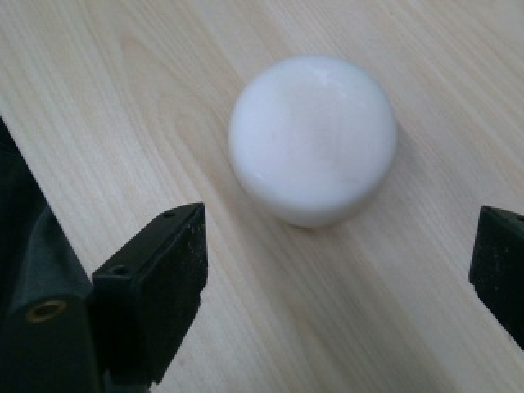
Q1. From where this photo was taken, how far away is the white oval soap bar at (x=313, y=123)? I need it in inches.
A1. The camera is 5 inches from the white oval soap bar at (x=313, y=123).

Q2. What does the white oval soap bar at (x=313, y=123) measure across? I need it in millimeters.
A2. Roughly 63 millimeters.

